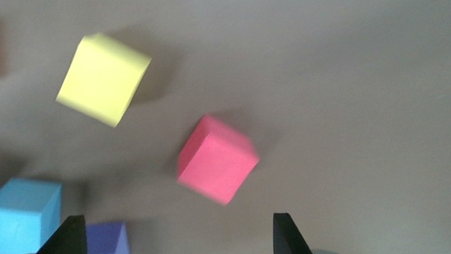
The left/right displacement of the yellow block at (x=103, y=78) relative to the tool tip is 3 inches to the left.
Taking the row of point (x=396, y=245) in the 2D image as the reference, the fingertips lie above it.
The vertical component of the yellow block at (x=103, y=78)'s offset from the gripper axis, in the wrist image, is 3 inches up.
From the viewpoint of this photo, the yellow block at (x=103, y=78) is 11 inches away.
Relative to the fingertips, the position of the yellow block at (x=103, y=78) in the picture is higher.
